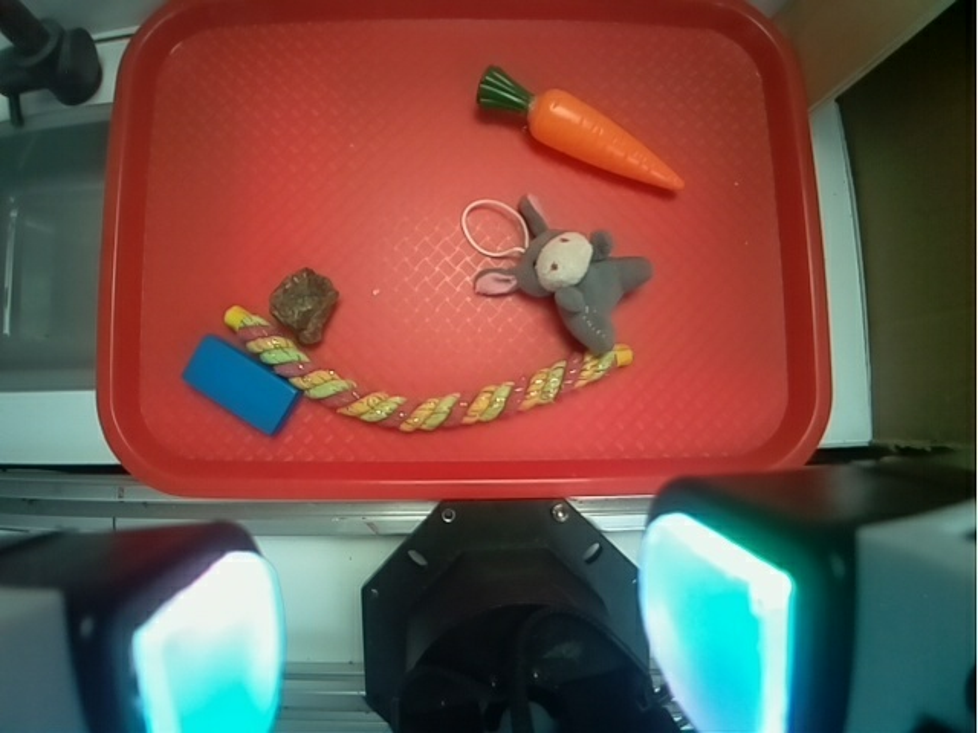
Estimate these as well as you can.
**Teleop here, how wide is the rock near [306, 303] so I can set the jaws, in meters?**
The true width of the rock near [306, 303] is 0.033 meters.

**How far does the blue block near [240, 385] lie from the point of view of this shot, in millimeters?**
Along the camera's viewing axis, the blue block near [240, 385] is 269 millimeters out.

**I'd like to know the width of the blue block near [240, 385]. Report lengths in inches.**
The span of the blue block near [240, 385] from edge to edge is 1.2 inches.

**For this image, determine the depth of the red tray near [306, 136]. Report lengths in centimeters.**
The estimated depth of the red tray near [306, 136] from the camera is 29.1 centimeters.

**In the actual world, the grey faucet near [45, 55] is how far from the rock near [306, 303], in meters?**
The 3D distance between the grey faucet near [45, 55] and the rock near [306, 303] comes to 0.214 meters.

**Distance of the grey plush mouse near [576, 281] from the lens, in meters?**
The estimated depth of the grey plush mouse near [576, 281] from the camera is 0.254 meters.

